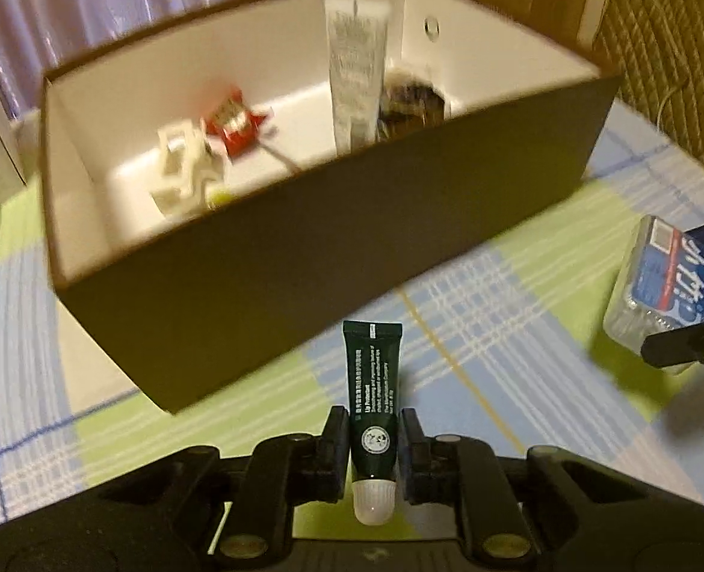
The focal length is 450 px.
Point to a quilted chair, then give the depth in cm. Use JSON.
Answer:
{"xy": [698, 64], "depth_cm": 57.3}

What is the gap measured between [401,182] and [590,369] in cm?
15.9

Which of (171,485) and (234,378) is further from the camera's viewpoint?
(234,378)

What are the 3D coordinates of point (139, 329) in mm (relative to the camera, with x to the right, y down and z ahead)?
(-87, 17, 169)

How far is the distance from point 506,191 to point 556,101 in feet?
0.215

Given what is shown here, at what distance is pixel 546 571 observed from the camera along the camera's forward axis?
5.1cm

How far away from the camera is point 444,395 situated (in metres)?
0.234

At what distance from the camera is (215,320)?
194mm

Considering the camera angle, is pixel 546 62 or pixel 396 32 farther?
pixel 396 32

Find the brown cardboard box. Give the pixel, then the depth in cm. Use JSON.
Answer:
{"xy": [358, 239], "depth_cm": 21.2}

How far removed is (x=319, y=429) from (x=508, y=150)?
7.13 inches

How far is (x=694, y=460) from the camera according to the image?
0.638ft

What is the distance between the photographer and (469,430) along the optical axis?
221mm

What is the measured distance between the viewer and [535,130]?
0.227 meters

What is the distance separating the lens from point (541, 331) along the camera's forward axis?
256mm

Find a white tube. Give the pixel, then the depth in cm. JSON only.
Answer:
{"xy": [355, 71], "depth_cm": 25.9}

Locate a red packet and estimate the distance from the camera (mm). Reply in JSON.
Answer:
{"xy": [234, 121], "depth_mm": 340}

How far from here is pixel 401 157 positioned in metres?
0.184

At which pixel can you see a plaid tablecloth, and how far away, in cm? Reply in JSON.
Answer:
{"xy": [505, 310], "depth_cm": 26.6}

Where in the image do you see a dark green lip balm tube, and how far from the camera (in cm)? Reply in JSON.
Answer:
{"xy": [371, 391], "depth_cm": 15.2}

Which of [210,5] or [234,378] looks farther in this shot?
[210,5]

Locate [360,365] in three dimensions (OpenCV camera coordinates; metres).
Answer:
(0.003, 0.029, 0.160)

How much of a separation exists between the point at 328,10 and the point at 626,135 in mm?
339
